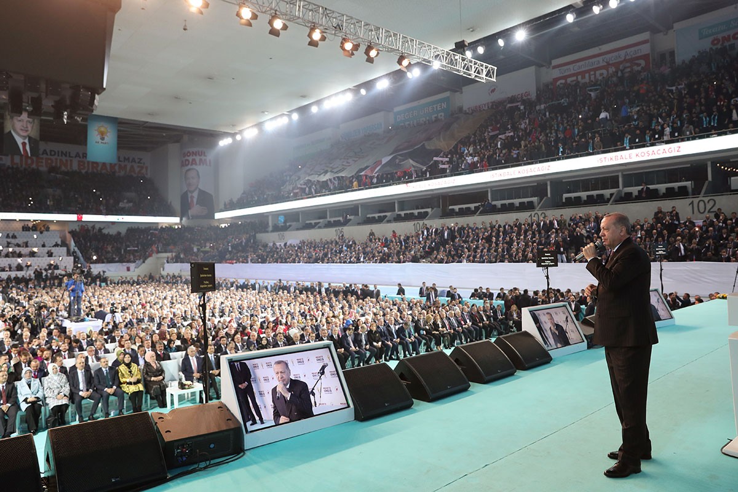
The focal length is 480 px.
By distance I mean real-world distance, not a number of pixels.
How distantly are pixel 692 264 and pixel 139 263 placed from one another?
37908mm

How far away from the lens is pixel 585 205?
22.0 metres

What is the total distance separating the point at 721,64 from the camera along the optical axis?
63.5 ft

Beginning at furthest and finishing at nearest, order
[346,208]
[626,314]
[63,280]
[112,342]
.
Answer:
[346,208] > [63,280] > [112,342] > [626,314]

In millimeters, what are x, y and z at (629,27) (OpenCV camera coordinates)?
(12443, -10445, 23016)

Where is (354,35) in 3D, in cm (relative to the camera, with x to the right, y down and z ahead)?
(-42, -610, 1396)

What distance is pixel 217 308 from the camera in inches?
647

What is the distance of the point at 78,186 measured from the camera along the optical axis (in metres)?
40.7

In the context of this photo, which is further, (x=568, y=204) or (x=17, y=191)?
(x=17, y=191)

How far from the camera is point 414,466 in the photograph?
3521mm

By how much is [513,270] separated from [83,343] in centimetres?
1490

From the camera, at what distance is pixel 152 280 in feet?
112

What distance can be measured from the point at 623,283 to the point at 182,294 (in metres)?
22.0

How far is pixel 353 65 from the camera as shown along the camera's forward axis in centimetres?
1984

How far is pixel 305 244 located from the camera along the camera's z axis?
33812mm

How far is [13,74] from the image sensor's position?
682 centimetres

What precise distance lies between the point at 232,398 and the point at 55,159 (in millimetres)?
46953

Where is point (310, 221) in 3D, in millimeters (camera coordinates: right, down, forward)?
(-4633, -1965, 38000)

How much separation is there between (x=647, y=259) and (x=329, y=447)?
2810 millimetres

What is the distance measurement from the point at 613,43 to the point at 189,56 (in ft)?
66.7

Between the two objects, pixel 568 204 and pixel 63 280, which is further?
pixel 63 280

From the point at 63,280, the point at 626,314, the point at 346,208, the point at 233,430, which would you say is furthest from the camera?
the point at 346,208

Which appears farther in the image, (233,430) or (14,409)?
(14,409)
